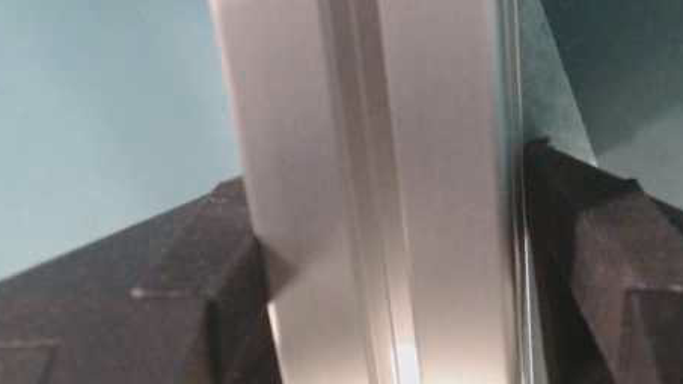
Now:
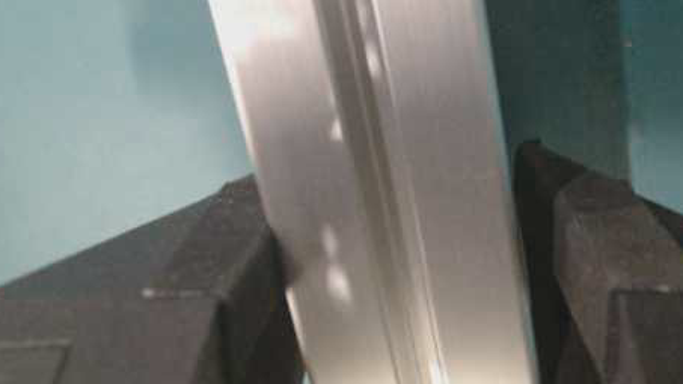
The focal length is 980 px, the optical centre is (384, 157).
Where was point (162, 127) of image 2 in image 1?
hidden
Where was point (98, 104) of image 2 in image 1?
hidden
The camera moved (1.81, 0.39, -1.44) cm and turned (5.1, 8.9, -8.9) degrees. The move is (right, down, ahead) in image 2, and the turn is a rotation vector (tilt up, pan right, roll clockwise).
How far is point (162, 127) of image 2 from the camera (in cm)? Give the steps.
Match in image 1: hidden, so can't triangulate
Estimated depth ≈ 17.7 cm
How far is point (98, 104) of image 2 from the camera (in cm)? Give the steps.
Match in image 1: hidden, so can't triangulate
Estimated depth ≈ 17.6 cm
